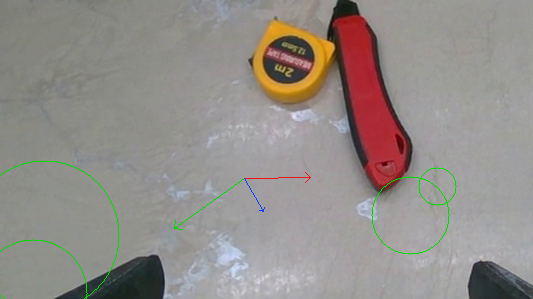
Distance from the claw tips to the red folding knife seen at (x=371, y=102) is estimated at 25.8 centimeters.
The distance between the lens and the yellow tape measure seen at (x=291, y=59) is 40.1 centimeters.
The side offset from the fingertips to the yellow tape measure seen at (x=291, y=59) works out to 3.1 centimeters left.
